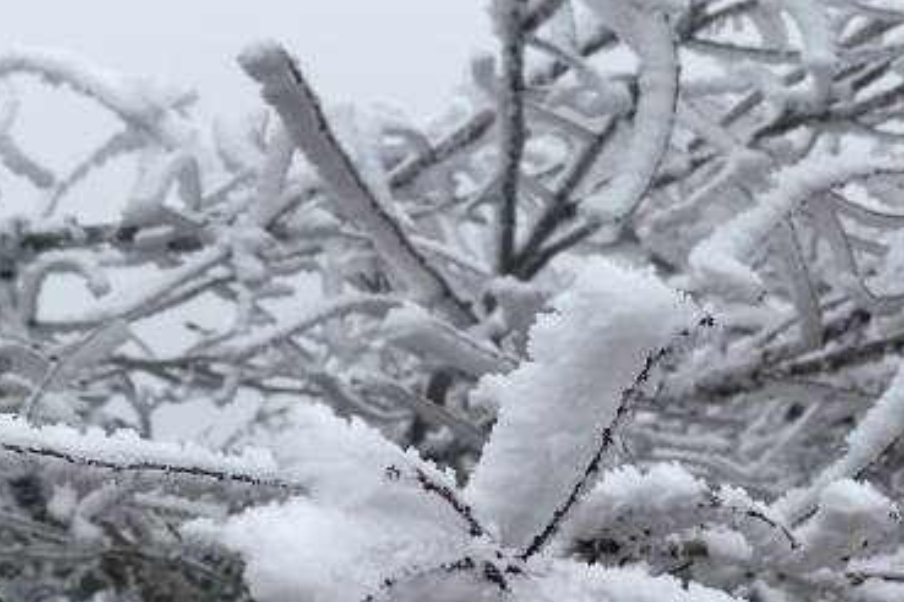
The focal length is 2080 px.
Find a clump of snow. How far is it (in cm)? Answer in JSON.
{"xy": [572, 392], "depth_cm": 77.2}
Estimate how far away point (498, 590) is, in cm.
81.0
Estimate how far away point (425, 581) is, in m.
0.783
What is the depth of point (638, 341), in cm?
75.0
